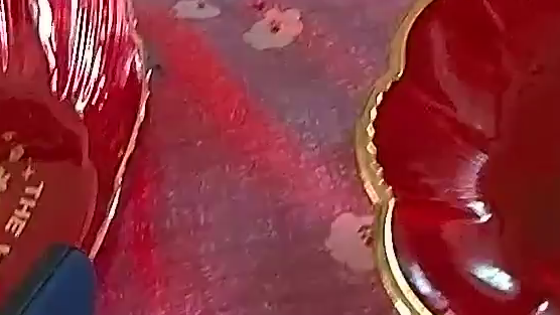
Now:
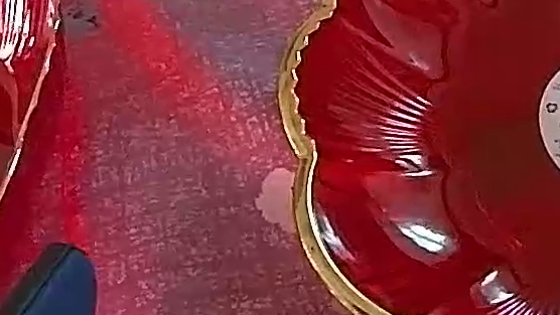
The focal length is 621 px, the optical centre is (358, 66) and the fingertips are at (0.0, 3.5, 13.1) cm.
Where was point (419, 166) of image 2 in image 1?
[479, 214]
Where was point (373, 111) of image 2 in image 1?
[441, 165]
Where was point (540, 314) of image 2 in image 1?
out of view
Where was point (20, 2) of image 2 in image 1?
[91, 50]
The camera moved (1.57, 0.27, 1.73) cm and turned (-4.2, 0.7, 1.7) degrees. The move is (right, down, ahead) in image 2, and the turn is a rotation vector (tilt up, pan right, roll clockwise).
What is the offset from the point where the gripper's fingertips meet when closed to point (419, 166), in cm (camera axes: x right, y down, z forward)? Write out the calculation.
In image 1: (479, 214)
Lens distortion: small
Corrected for the turn = (479, 214) rotated by (4.2, -0.7, -1.7) degrees = (473, 163)
Parallax in x = 473 - 419 = 54 px
Pixels from centre = 473 - 358 = 115 px
Depth = (focal length · move right - pixels from centre · move ahead) / parallax = (621 · 1.57 - 115 · 1.73) / 54 = (974.97 - 198.95) / 54 = 776.02 / 54 = 14.4 cm
Right of the camera = (x - centre x) · depth / focal length = (419 - 358) · 14.4 / 621 = 1.4 cm
Down from the camera = (y - centre y) · depth / focal length = (166 - 66) · 14.4 / 621 = 2.3 cm
Offset = (right, down, depth) - fingertips = (1.4, 2.3, 14.4) - (0.0, 3.5, 13.1) = (1.4, -1.2, 1.3) cm
Is that point where the fingertips would close? no
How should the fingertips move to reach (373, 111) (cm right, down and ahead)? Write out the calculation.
In image 1: (441, 165)
Lens distortion: small
Corrected for the turn = (441, 165) rotated by (4.2, -0.7, -1.7) degrees = (435, 116)
Parallax in x = 435 - 373 = 62 px
Pixels from centre = 435 - 358 = 77 px
Depth = (focal length · move right - pixels from centre · move ahead) / parallax = (621 · 1.57 - 77 · 1.73) / 62 = (974.97 - 133.21) / 62 = 841.76 / 62 = 13.6 cm
Right of the camera = (x - centre x) · depth / focal length = (373 - 358) · 13.6 / 621 = 0.3 cm
Down from the camera = (y - centre y) · depth / focal length = (111 - 66) · 13.6 / 621 = 1.0 cm
Offset = (right, down, depth) - fingertips = (0.3, 1.0, 13.6) - (0.0, 3.5, 13.1) = (0.3, -2.5, 0.5) cm
Is that point where the fingertips would close? no
